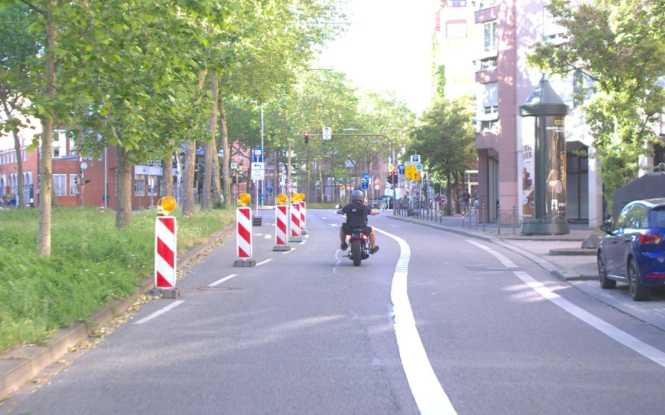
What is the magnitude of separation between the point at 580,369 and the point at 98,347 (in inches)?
181

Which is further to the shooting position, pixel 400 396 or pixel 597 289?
pixel 597 289

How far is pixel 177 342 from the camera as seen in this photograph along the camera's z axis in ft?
43.5

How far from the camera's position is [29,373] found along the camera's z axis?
10074mm

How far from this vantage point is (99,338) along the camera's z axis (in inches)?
527

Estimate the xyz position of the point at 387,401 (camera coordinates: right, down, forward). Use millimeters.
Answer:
(406, 1409, 9537)

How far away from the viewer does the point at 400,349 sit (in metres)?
12.7

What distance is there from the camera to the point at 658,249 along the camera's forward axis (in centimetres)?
1803

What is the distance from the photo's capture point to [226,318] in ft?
51.5

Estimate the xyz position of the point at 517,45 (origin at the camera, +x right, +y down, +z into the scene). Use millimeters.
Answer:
(7914, -6929, 55944)

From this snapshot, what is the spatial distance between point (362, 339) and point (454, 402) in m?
4.07

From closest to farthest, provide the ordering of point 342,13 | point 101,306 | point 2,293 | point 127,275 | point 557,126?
point 2,293, point 101,306, point 127,275, point 557,126, point 342,13

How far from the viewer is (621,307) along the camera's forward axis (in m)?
18.1

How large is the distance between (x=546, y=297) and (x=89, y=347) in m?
8.79

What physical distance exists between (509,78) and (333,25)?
8.15 m

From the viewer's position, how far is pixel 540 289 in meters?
21.1

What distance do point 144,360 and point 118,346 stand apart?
1198mm

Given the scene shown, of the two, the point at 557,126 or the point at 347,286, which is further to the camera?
the point at 557,126

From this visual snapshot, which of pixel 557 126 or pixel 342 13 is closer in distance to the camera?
pixel 557 126

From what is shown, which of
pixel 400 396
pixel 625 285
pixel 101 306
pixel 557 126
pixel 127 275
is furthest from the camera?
pixel 557 126

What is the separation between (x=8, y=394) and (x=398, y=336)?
5.51 m

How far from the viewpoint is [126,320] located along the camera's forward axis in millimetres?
15248

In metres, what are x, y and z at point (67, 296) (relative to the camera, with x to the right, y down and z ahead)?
(-2.75, 0.92, 13.52)
